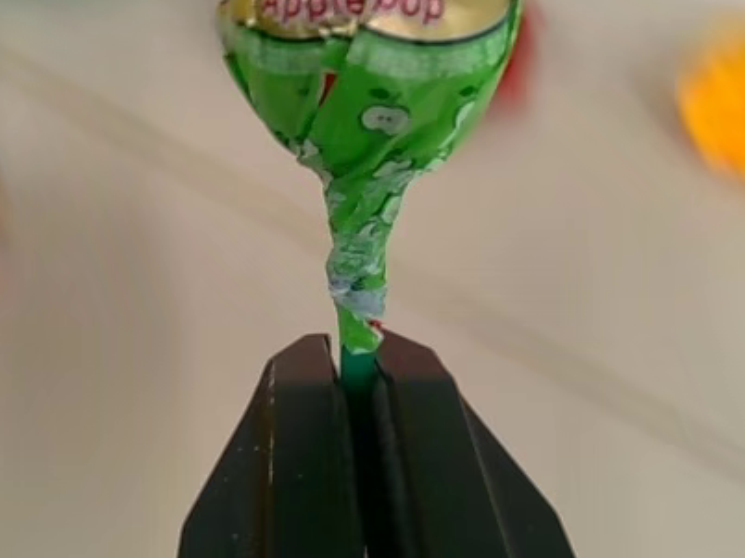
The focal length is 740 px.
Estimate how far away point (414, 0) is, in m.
0.077
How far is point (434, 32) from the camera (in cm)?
7.7
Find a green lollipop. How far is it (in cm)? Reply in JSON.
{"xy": [367, 26], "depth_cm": 7.6}
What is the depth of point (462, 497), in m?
0.064
